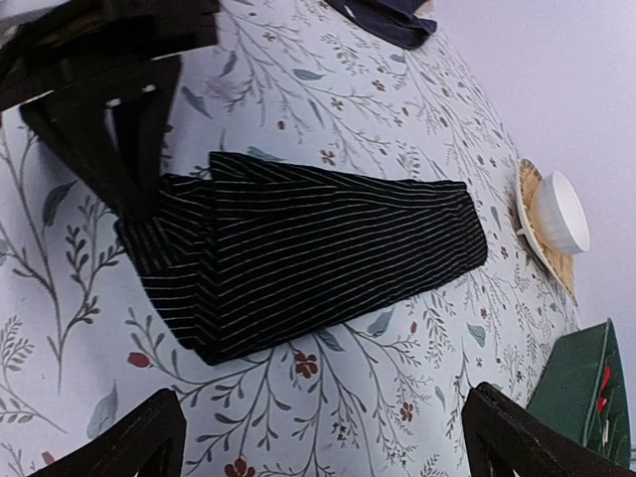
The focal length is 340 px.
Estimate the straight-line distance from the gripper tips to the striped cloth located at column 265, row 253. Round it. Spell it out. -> four inches
